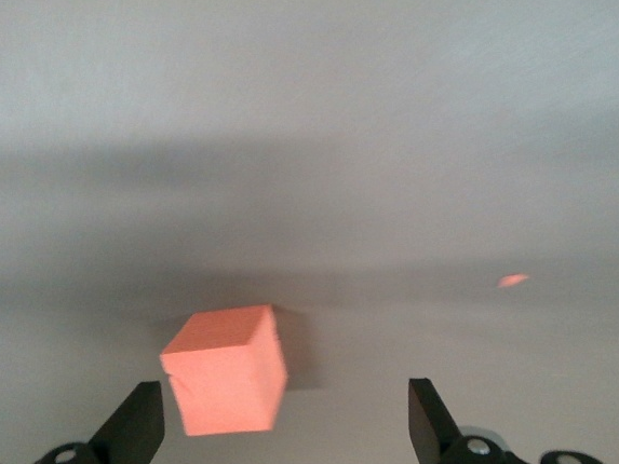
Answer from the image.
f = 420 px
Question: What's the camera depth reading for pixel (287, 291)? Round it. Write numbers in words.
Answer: Thirty centimetres

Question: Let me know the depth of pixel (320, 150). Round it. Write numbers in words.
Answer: Twenty-seven centimetres

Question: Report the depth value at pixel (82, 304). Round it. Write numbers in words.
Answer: Thirty-two centimetres

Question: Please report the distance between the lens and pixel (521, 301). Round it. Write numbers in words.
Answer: Twenty-eight centimetres

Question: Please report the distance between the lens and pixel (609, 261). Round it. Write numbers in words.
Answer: Twenty-seven centimetres

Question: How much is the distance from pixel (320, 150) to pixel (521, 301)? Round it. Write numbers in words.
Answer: Seventeen centimetres

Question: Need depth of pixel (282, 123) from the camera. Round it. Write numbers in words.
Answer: Twenty-seven centimetres

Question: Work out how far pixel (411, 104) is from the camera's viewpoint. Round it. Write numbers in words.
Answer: Twenty-six centimetres

